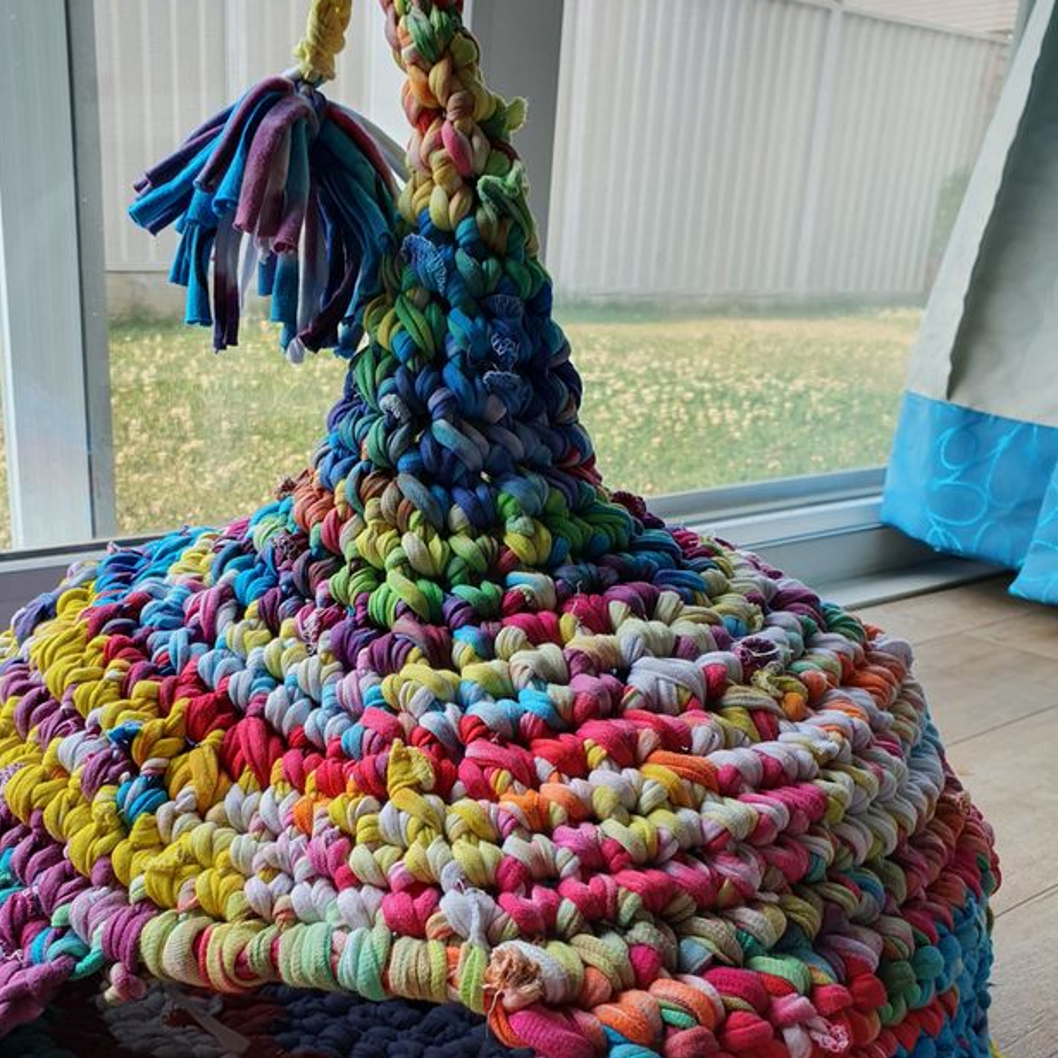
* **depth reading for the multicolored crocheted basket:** 72.3cm
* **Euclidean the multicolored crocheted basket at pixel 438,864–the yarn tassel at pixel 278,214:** 25.2cm
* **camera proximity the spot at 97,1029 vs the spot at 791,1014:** the spot at 791,1014
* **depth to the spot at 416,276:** 78.7cm
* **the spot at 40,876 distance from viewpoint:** 76.9cm
